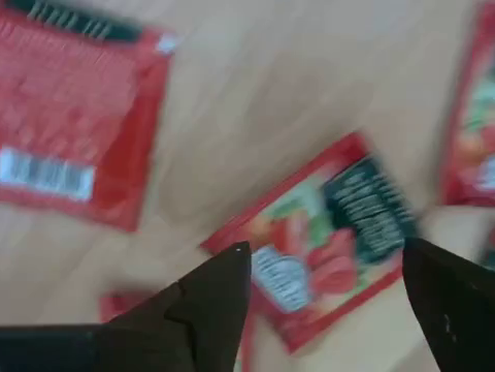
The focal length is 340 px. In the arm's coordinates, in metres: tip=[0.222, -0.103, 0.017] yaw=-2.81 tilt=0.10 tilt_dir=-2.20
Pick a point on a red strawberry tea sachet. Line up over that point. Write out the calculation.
Red strawberry tea sachet: pixel (326, 228)
Spot straight below the gripper: (313, 217)
Gap right in the picture ≈ 0.006 m
Gap up in the picture ≈ -0.005 m
Picture right, in the arm's axes = (cos(yaw), sin(yaw)) = (cos(-2.81), sin(-2.81)) = (-0.946, -0.326)
Picture up, in the arm's axes = (-sin(yaw), cos(yaw)) = (0.326, -0.946)
Move = gap right * picture right + gap up * picture up = 0.006 * (-0.946, -0.326) + (-0.005) * (0.326, -0.946) = (-0.007, 0.003) m
New position = tip + move = (0.222, -0.103) + (-0.007, 0.003) = (0.215, -0.100) m
Length of the move = sqrt((-0.007)^2 + 0.003^2) = 0.008 m
Lined up before the move (within 0.02 m)? 0.008 < 0.02, so yes
